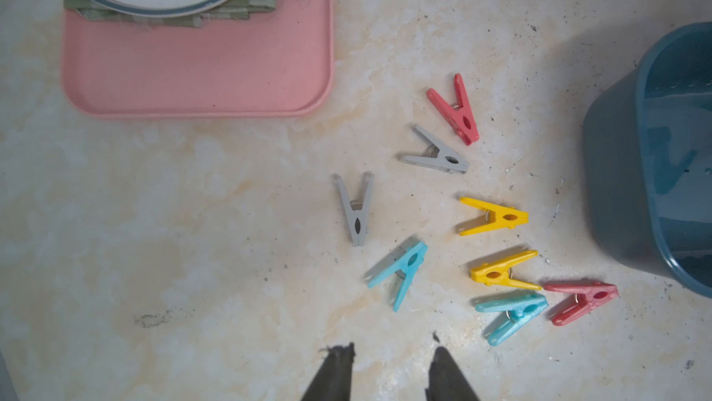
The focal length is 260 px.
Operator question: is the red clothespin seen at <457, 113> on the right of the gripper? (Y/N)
Y

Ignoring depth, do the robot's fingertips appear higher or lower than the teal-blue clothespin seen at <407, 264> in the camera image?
lower

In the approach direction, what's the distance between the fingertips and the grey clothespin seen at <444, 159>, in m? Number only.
0.141

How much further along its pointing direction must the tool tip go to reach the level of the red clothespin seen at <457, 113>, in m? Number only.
0.159

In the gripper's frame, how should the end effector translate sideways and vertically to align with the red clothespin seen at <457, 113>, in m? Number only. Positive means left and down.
(-0.063, -0.051)

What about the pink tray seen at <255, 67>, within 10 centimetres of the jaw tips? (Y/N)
N

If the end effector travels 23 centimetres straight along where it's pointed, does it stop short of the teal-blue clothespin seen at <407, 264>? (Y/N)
N

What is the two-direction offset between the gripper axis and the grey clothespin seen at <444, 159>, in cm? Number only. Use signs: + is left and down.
(-5.1, -2.1)

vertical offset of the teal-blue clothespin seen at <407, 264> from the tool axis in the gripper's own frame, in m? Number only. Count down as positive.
0.049

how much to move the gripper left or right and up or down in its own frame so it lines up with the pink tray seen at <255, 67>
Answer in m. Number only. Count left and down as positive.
(0.106, -0.082)

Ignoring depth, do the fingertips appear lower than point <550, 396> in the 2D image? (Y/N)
N

